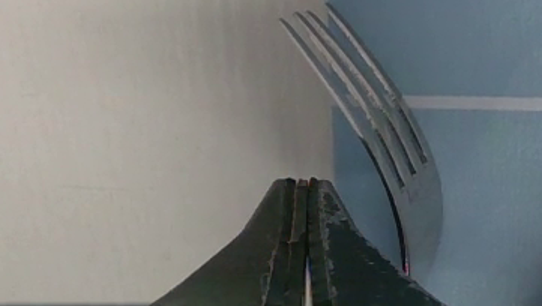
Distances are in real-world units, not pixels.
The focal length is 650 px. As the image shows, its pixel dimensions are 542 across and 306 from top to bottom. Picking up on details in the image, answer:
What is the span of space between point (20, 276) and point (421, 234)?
120 mm

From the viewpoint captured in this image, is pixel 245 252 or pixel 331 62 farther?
pixel 331 62

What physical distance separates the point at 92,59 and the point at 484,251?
0.351 feet

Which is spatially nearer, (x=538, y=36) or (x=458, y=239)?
(x=538, y=36)

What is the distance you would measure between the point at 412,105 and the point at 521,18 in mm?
30

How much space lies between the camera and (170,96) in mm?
164

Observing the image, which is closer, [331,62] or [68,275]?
[331,62]

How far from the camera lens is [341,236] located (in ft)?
0.347

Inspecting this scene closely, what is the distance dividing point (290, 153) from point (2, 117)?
0.082 meters

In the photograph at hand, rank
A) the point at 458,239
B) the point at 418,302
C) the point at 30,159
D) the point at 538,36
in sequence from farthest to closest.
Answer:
1. the point at 30,159
2. the point at 458,239
3. the point at 538,36
4. the point at 418,302

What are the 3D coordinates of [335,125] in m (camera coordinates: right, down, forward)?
(0.015, -0.007, 0.152)

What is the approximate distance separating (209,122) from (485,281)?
0.076m

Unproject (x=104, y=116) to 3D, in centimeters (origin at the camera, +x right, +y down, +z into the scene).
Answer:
(-4.3, -1.0, 17.2)

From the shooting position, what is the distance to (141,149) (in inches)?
6.74

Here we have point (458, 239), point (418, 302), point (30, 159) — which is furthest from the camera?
point (30, 159)

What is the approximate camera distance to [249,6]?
0.491ft

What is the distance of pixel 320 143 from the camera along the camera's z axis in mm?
155

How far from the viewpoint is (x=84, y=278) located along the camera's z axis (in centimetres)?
19.1

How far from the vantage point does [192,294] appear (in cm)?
8.4

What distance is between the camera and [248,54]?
154 mm

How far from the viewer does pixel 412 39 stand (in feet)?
0.455

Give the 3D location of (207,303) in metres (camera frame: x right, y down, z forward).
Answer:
(-0.007, 0.018, 0.080)

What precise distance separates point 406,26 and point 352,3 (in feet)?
0.042
